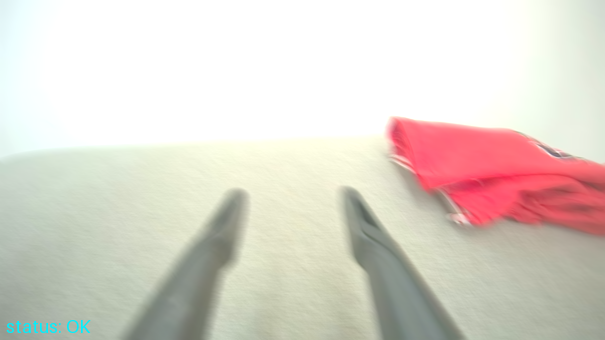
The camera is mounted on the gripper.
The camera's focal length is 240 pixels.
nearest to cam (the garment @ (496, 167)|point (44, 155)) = garment @ (496, 167)
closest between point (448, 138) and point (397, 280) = point (397, 280)
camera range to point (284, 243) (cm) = 21.6
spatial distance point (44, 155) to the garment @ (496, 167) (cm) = 66.9
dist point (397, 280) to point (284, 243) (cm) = 16.0
